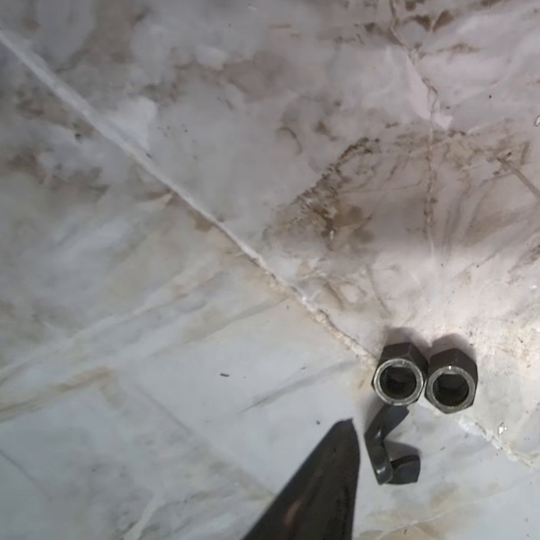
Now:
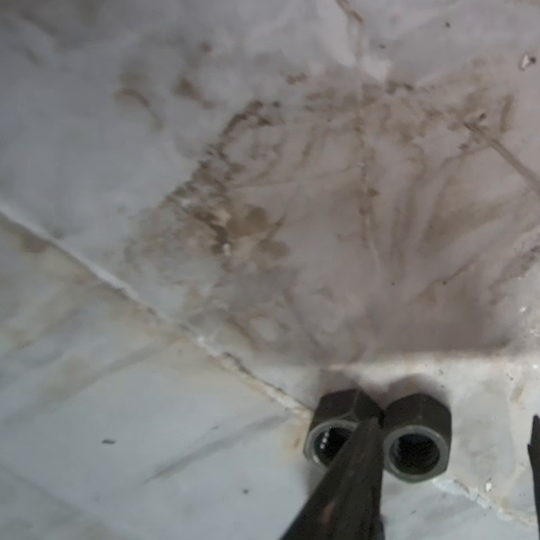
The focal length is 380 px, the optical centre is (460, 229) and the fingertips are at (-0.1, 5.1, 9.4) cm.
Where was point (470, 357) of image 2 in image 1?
[492, 322]
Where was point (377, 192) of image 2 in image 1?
[437, 200]
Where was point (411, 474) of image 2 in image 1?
[447, 406]
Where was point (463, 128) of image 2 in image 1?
[496, 161]
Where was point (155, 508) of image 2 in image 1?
[248, 433]
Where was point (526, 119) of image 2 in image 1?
[538, 157]
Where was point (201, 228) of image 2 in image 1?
[316, 219]
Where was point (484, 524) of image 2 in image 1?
[496, 463]
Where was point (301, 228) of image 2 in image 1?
[383, 222]
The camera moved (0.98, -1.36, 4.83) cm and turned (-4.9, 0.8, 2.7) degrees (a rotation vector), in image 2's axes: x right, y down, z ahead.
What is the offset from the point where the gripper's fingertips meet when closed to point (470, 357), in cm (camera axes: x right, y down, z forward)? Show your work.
In image 1: (492, 322)
Lens distortion: small
Corrected for the turn = (492, 322) rotated by (4.9, -0.8, -2.7) degrees = (490, 287)
Parallax in y = 287 - 357 = -70 px
Pixels from centre = 287 - 229 = 58 px
Depth = (focal length × move down - pixels from centre × move ahead) / parallax = (380 × (-1.36) - 58 × 4.83) / (-70) = (-516.8 - 280.14) / (-70) = -796.94 / (-70) = 11.4 cm
Right of the camera ≈ 0.3 cm
Down from the camera ≈ 3.6 cm
Offset = (right, down, depth) - fingertips = (0.3, 3.6, 11.4) - (-0.1, 5.1, 9.4) = (0.4, -1.5, 2.0) cm
Is that point where the fingertips would close? no
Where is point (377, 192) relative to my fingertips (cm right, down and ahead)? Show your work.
In image 1: (437, 200)
Lens distortion: small
Corrected for the turn = (437, 200) rotated by (4.9, -0.8, -2.7) degrees = (429, 168)
Parallax in x = 429 - 377 = 52 px
Pixels from centre = 429 - 460 = -31 px
Depth = (focal length × move right - pixels from centre × move ahead) / parallax = (380 × 0.98 - (-31) × 4.83) / 52 = (372.4 - (-149.73)) / 52 = 522.13 / 52 = 10.0 cm
Right of the camera = (x - centre x) × depth / focal length = (377 - 460) × 10.0 / 380 = -2.2 cm
Down from the camera = (y - centre y) × depth / focal length = (192 - 229) × 10.0 / 380 = -1.0 cm
Offset = (right, down, depth) - fingertips = (-2.2, -1.0, 10.0) - (-0.1, 5.1, 9.4) = (-2.1, -6.1, 0.6) cm
Is that point where the fingertips would close? no
